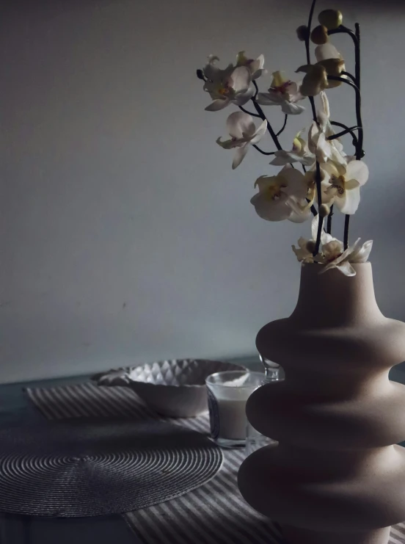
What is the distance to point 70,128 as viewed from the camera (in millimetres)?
1370

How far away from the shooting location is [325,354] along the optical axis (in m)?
0.60

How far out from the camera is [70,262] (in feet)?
4.62

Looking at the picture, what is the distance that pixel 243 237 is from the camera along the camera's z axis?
1550mm

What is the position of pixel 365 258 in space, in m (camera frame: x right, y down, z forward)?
(0.15, -0.01, 0.62)

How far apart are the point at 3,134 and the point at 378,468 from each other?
1.02 m

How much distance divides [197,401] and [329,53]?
23.2 inches

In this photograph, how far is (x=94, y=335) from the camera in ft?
4.77

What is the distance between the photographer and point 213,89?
2.07 feet

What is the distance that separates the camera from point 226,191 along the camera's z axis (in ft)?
4.97

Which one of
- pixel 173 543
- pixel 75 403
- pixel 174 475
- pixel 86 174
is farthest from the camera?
pixel 86 174

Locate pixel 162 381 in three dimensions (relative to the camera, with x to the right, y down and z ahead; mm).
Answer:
(-73, 199, 1199)

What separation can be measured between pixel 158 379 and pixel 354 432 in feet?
2.13

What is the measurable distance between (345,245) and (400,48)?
3.99ft

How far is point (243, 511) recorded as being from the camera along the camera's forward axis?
72 centimetres

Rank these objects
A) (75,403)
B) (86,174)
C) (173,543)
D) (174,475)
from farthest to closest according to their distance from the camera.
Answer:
(86,174) → (75,403) → (174,475) → (173,543)

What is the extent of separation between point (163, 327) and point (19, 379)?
13.1 inches

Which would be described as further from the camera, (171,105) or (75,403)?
(171,105)

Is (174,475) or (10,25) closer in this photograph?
(174,475)

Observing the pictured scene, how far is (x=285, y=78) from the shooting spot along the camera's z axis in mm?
630

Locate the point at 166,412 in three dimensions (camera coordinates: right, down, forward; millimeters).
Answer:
(-59, 227, 1065)

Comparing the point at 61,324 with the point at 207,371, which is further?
the point at 61,324

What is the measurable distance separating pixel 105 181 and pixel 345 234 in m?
0.86
